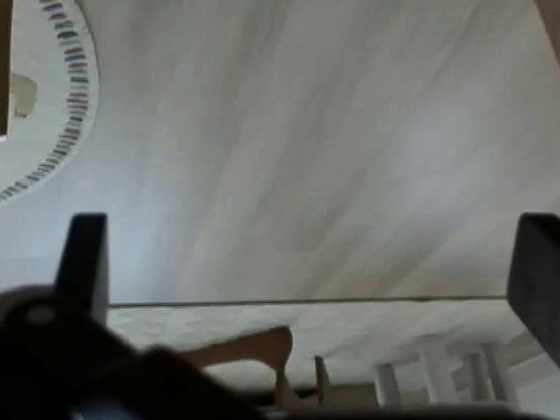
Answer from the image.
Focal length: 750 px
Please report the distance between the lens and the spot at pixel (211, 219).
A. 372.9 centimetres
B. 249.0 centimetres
B. 249.0 centimetres
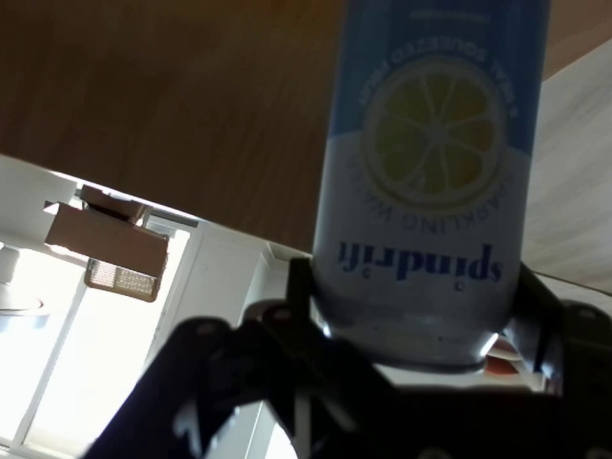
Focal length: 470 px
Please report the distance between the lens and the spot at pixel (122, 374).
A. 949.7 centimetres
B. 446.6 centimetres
B. 446.6 centimetres
